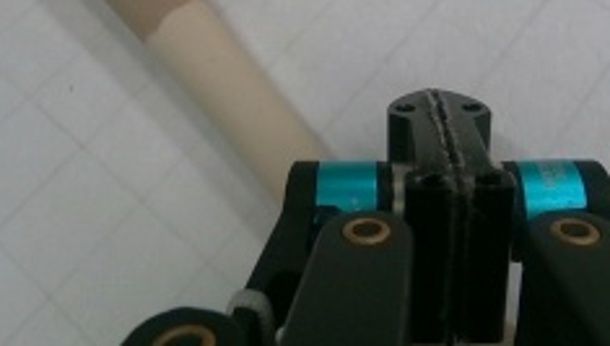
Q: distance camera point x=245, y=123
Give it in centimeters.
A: Somewhere near 11.8 centimeters.
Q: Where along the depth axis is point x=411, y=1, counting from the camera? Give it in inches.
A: The camera is 4.9 inches from point x=411, y=1.
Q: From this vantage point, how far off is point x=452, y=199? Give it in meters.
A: Roughly 0.069 meters from the viewpoint.
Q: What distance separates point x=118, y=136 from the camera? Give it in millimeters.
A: Estimated at 126 millimeters.
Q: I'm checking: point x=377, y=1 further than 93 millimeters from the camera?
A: yes
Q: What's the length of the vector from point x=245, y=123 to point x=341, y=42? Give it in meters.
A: They're about 0.028 meters apart.
